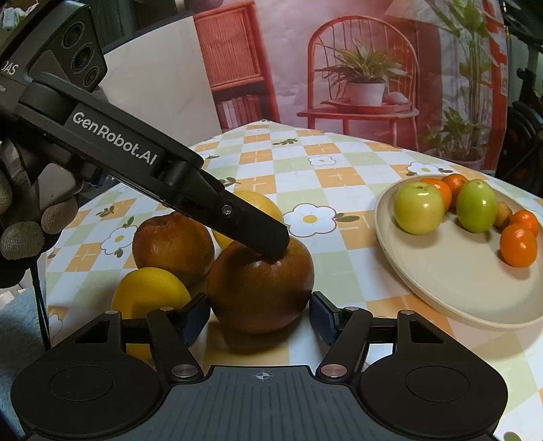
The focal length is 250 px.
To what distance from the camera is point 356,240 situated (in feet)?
0.690

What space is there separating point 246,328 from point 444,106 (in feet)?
3.392

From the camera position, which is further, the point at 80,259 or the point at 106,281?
the point at 80,259

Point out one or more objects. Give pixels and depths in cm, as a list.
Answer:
- beige plate [458,288]: 14.0 cm

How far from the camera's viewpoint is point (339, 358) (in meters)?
0.062

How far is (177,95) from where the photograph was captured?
101.9 cm

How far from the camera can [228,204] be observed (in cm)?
10.4

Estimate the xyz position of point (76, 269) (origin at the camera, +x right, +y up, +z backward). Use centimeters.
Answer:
(-22.4, -4.0, -25.0)

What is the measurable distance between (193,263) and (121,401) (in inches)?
5.58

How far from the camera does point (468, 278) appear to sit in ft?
0.469

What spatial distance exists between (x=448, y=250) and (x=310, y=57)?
0.758 metres

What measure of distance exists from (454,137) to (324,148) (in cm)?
79.3

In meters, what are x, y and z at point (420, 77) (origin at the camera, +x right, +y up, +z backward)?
(0.563, 0.562, -0.622)

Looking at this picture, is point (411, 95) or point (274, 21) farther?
point (411, 95)

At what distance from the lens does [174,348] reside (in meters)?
0.067

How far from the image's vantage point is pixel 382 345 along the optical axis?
124 mm

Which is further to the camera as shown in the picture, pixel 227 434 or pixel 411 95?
pixel 411 95

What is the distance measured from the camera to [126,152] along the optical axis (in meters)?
0.067
